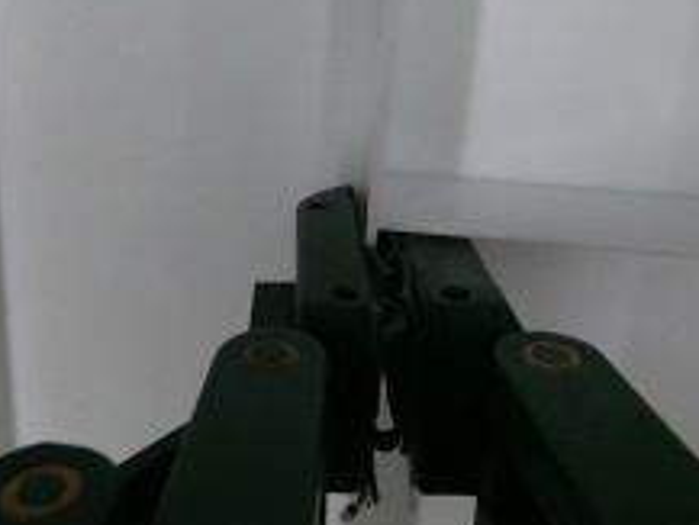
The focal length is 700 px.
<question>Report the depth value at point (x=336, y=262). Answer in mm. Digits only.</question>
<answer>91</answer>
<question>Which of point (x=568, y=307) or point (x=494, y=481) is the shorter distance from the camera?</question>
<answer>point (x=494, y=481)</answer>
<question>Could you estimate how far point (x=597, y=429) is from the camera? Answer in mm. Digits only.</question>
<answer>64</answer>
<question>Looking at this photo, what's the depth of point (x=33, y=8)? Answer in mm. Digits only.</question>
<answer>133</answer>
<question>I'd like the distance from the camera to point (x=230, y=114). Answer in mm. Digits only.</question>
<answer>145</answer>
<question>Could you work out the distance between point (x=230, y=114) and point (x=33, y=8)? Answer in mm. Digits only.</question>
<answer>44</answer>
